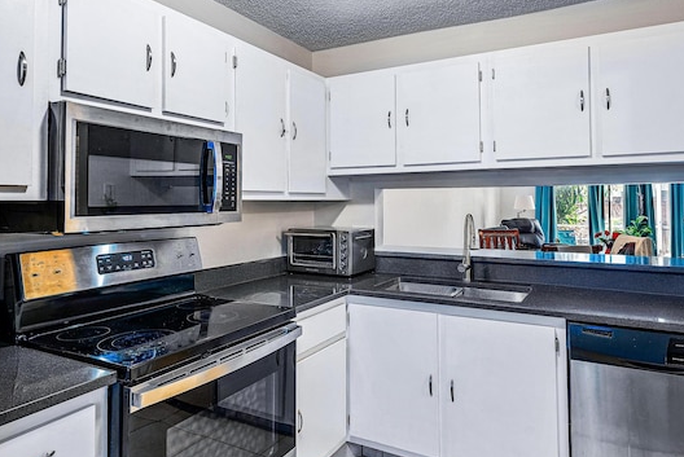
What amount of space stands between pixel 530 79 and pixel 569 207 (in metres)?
1.20

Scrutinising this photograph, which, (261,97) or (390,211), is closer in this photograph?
(261,97)

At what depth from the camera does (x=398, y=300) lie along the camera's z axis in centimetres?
227

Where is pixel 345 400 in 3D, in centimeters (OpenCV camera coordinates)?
(2, 88, 239)

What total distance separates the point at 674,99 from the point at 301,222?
7.02 ft

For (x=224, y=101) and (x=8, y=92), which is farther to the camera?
(x=224, y=101)

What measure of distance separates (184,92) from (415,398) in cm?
173

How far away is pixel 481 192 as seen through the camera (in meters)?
4.12

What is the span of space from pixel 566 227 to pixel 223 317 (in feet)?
8.34

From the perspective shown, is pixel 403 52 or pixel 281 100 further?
pixel 403 52

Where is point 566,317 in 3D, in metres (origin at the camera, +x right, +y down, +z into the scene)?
(0.92, 0.36, 1.86)

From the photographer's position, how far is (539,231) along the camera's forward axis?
149 inches

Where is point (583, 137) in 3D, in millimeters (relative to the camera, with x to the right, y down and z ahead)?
(1131, -424, 2102)

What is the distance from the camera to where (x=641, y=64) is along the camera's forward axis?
197cm

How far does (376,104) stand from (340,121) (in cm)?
25

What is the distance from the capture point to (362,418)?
238cm

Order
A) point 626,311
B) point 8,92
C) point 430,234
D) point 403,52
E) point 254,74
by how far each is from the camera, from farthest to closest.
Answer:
1. point 430,234
2. point 403,52
3. point 254,74
4. point 626,311
5. point 8,92

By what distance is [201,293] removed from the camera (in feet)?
7.66

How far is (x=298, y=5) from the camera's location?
7.98ft

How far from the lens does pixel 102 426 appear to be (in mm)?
1272

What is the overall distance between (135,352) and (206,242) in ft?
3.33

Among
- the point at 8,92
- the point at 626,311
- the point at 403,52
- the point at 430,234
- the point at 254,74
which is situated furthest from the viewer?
the point at 430,234

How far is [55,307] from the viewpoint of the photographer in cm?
162
